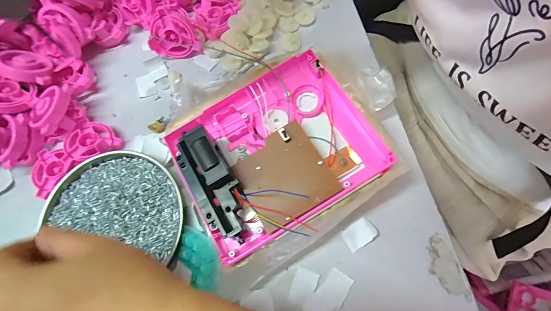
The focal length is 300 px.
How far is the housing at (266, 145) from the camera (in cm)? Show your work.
Opposite edges: (206, 230), (378, 124)
Actual size ≈ 18.5 cm
Size in the image = √((378 − 206)² + (230 − 124)²) = 202 px
Distance = focal length × actual size ÷ size in the image = 300 × 18.5 ÷ 202 = 27.5 cm
